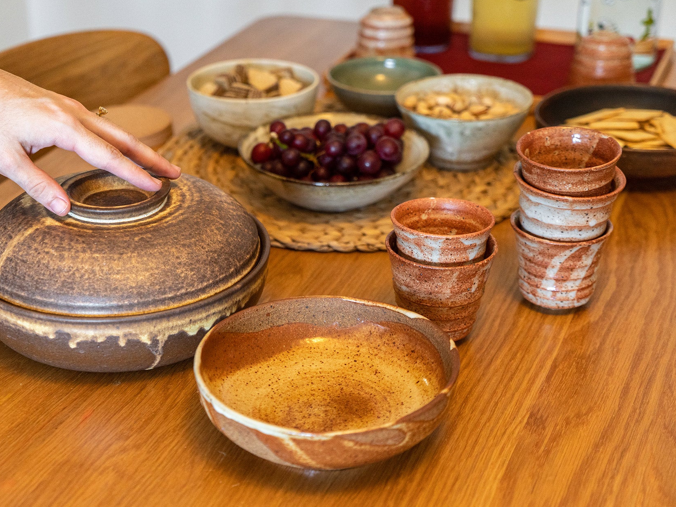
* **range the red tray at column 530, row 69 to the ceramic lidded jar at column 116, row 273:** 84.2 cm.
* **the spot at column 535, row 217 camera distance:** 93.8 cm.
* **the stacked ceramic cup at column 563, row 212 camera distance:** 92.2 cm.
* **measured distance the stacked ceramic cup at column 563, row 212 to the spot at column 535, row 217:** 2.5 cm.
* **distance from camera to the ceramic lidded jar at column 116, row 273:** 85.2 cm.
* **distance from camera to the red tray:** 151.3 cm.
